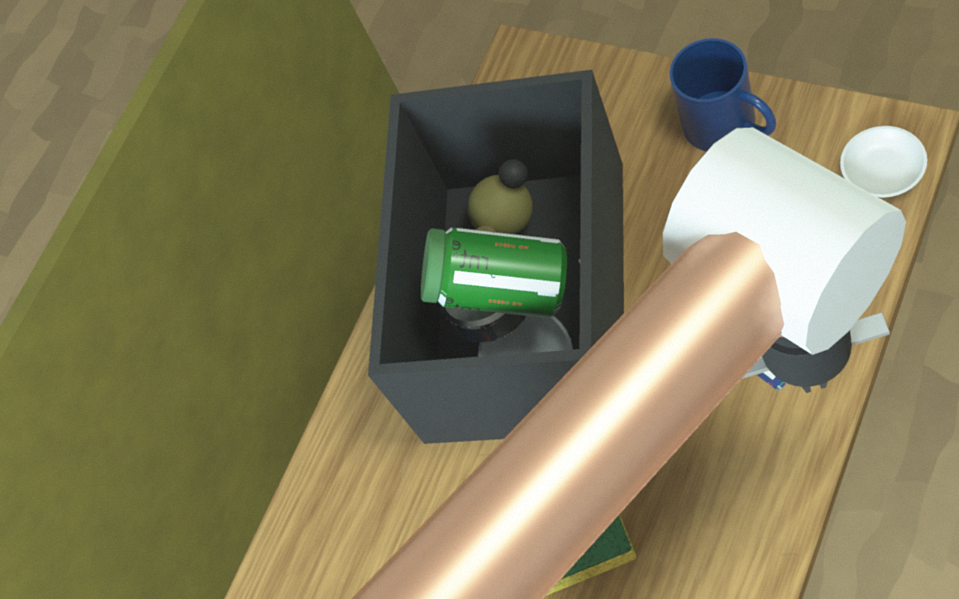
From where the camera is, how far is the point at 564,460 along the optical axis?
817mm

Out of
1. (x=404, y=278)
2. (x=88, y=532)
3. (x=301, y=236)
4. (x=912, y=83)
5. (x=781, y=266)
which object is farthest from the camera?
(x=912, y=83)

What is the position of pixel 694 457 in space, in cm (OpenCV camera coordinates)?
(20.0, 14.7, 131.0)

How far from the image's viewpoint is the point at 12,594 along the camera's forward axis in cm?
142.4

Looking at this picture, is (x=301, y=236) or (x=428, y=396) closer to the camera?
(x=428, y=396)

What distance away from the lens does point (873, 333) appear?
106.5cm

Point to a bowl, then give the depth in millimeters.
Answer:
[884, 161], 1392 millimeters

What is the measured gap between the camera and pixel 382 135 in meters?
1.87

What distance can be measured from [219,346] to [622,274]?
515 millimetres

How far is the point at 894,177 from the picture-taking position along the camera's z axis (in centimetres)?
138.1

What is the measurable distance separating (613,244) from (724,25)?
1.35 metres

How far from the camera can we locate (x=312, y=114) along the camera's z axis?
170.5 centimetres

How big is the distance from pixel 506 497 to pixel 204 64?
0.83 meters

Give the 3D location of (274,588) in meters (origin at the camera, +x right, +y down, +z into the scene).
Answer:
(-0.198, 0.280, 1.361)

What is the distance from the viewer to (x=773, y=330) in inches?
34.55

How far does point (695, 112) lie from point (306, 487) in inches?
21.12

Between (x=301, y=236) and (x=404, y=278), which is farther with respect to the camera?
(x=301, y=236)

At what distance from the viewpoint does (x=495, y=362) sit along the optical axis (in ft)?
3.99
